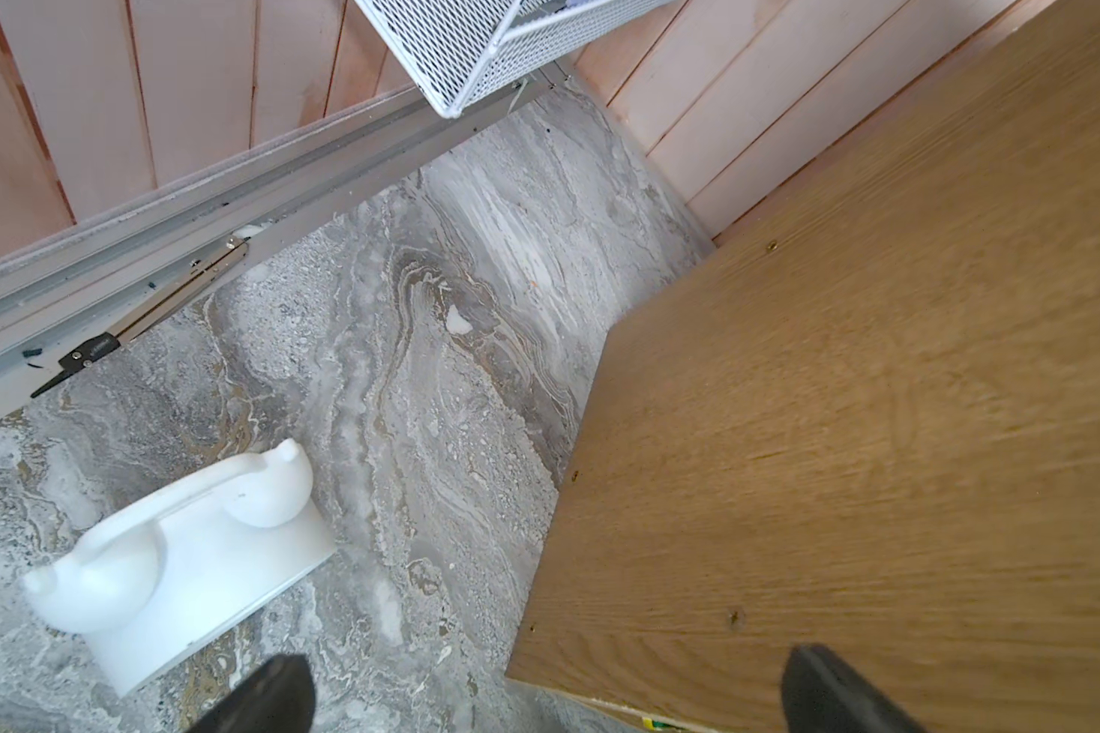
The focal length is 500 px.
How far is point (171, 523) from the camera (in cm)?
17.1
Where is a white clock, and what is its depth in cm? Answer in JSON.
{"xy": [177, 569], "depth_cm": 16.8}
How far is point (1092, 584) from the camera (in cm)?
11.3
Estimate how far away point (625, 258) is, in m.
0.467
